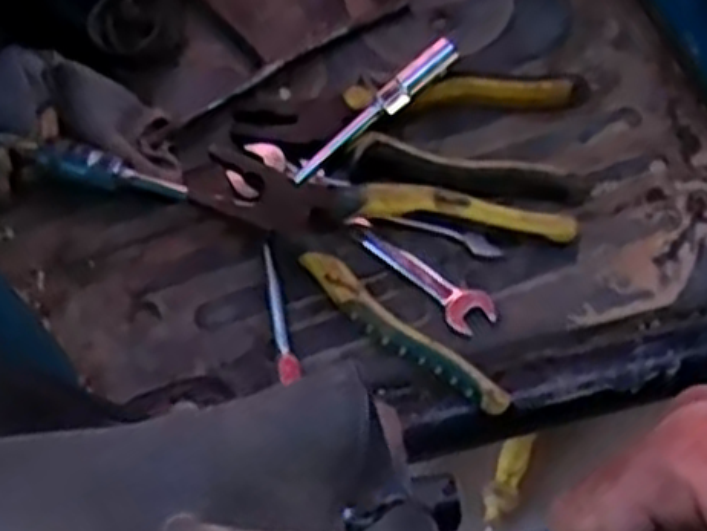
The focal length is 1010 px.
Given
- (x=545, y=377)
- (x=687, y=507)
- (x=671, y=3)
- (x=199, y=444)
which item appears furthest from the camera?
(x=671, y=3)

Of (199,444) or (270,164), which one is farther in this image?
(270,164)

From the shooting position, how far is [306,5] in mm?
624

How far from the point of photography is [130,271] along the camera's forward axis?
54.3cm

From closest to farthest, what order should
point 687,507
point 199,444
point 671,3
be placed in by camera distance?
1. point 199,444
2. point 687,507
3. point 671,3

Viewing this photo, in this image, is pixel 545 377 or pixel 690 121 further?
pixel 690 121

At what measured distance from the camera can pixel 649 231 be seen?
0.533 m

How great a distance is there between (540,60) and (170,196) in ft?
0.748

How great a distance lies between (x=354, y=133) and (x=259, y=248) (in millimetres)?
82

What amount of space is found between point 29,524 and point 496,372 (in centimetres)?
32.9

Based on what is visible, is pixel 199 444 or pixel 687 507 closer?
pixel 199 444

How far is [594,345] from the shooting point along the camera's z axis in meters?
0.514

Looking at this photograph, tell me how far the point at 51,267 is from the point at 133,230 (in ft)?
0.157

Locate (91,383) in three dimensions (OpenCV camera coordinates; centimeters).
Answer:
(-13.2, 5.9, 50.6)

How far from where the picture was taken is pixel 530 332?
51.0cm

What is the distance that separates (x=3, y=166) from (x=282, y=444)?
1.285 feet

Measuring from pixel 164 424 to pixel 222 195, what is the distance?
0.336 meters

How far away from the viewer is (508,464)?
29.94 inches

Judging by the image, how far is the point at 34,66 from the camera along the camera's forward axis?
57.8 cm

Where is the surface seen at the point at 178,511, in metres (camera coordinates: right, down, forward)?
(-0.038, 0.053, 0.216)

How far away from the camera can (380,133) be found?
54.7cm

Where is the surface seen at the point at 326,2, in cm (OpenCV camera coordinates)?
(-1.6, -16.0, 62.4)

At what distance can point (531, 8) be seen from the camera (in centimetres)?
61.1
